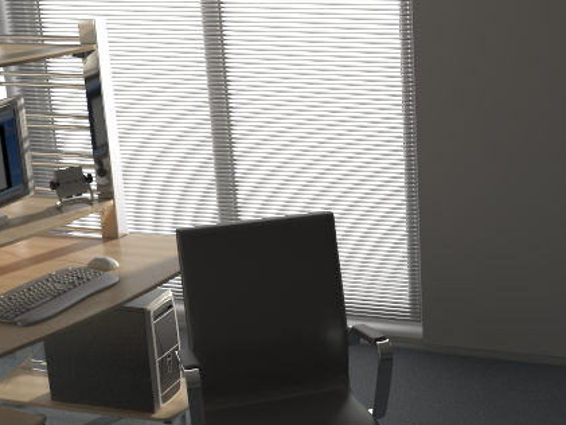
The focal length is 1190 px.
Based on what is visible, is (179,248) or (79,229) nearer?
(179,248)

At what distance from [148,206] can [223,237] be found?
2053 millimetres

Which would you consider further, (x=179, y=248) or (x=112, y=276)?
(x=112, y=276)

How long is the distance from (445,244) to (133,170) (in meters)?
1.54

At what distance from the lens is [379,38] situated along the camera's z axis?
4.97 metres

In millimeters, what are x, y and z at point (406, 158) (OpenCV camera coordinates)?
(531, -234, 5100)

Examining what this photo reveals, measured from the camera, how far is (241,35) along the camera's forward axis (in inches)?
205

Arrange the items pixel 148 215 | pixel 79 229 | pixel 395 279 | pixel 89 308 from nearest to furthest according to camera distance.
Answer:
pixel 89 308
pixel 79 229
pixel 395 279
pixel 148 215

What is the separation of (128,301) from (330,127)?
1.62 meters

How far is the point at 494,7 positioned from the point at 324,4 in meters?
0.75

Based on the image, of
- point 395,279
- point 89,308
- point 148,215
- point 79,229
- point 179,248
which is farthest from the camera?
point 148,215

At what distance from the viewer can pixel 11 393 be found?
4806 mm

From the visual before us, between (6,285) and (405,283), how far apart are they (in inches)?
70.8

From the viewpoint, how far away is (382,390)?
3.44 meters

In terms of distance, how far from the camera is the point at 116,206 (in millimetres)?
4622

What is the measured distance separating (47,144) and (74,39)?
1388 mm

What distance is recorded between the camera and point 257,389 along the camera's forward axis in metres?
3.73

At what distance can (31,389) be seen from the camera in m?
4.83

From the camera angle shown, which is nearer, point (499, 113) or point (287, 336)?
point (287, 336)

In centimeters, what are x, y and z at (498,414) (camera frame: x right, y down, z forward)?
(84, 79, 458)

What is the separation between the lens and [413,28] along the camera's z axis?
4828mm

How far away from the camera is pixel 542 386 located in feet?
15.7

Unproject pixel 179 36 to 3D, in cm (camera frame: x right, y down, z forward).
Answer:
(-46, -79, 548)
